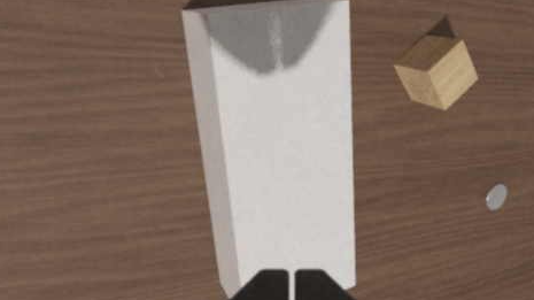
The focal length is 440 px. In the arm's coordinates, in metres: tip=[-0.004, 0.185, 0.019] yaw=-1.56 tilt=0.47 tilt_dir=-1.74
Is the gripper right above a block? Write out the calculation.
Block: at (276, 136)
Where the gripper would land: (171, 131)
Offset right in the image ≈ 0.033 m
Offset up in the image ≈ 0.004 m
Image right, in the arm's axes = (cos(yaw), sin(yaw)) = (cos(-1.56), sin(-1.56)) = (0.011, -1.000)
Image up, in the arm's axes = (-sin(yaw), cos(yaw)) = (1.000, 0.011)
Move = offset right × image right + offset up × image up = 0.033 × (0.011, -1.000) + 0.004 × (1.000, 0.011) = (0.004, -0.033) m
Goal = tip + move = (-0.004, 0.185) + (0.004, -0.033) = (0.000, 0.152) m
Length of the move = √(0.004² + (-0.033)²) = 0.033 m
Lined up (within 0.02 m)? 0.033 ≥ 0.02, so no
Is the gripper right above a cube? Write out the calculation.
Cube: at (436, 71)
Where the gripper would land: (171, 131)
Offset right in the image ≈ 0.126 m
Offset up in the image ≈ 0.019 m
Image right, in the arm's axes = (cos(yaw), sin(yaw)) = (cos(-1.56), sin(-1.56)) = (0.011, -1.000)
Image up, in the arm's axes = (-sin(yaw), cos(yaw)) = (1.000, 0.011)
Move = offset right × image right + offset up × image up = 0.126 × (0.011, -1.000) + 0.019 × (1.000, 0.011) = (0.020, -0.126) m
Goal = tip + move = (-0.004, 0.185) + (0.020, -0.126) = (0.016, 0.059) m
Length of the move = √(0.020² + (-0.126)²) = 0.128 m
Lined up (within 0.02 m)? 0.128 ≥ 0.02, so no
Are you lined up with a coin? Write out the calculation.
Coin: at (495, 195)
Where the gripper would land: (171, 131)
Offset right in the image ≈ 0.215 m
Offset up in the image ≈ -0.079 m
Image right, in the arm's axes = (cos(yaw), sin(yaw)) = (cos(-1.56), sin(-1.56)) = (0.011, -1.000)
Image up, in the arm's axes = (-sin(yaw), cos(yaw)) = (1.000, 0.011)
Move = offset right × image right + offset up × image up = 0.215 × (0.011, -1.000) + (-0.079) × (1.000, 0.011) = (-0.077, -0.216) m
Goal = tip + move = (-0.004, 0.185) + (-0.077, -0.216) = (-0.081, -0.031) m
Length of the move = √((-0.077)² + (-0.216)²) = 0.229 m
Lined up (within 0.02 m)? 0.229 ≥ 0.02, so no
